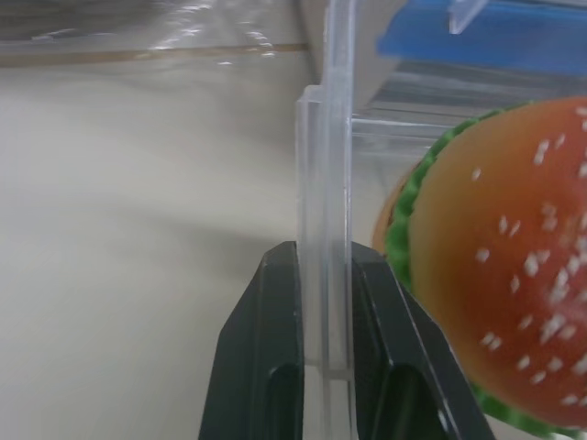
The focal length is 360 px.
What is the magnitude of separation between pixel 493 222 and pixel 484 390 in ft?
0.137

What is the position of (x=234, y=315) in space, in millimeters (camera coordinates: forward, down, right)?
(70, 18, -11)

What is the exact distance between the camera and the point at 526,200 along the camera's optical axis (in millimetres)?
77

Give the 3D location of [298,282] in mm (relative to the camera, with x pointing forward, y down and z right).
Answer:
(73, 12, 1)

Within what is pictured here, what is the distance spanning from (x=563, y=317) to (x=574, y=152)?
3.5cm

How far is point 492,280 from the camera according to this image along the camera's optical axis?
7.7cm

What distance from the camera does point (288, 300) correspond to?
0.221 feet

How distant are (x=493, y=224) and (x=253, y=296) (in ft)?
0.180

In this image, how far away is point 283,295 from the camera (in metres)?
0.069

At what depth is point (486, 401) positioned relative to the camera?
88 mm

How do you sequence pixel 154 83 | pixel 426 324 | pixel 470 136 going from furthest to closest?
1. pixel 154 83
2. pixel 470 136
3. pixel 426 324

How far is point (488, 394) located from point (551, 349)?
20 millimetres

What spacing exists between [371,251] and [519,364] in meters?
0.040

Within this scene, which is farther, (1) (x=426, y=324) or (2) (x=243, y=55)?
(2) (x=243, y=55)

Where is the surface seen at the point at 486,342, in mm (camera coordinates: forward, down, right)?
(80, 27, 43)

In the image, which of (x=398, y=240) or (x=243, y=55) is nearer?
(x=398, y=240)

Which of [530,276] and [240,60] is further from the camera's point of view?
[240,60]

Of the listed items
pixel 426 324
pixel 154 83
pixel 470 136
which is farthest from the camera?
pixel 154 83

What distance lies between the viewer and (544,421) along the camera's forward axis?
0.082 metres

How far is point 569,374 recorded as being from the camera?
74 mm

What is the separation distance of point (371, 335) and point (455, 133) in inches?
3.02

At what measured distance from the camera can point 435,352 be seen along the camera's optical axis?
0.061 m

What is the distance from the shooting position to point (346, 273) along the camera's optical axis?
0.080 meters
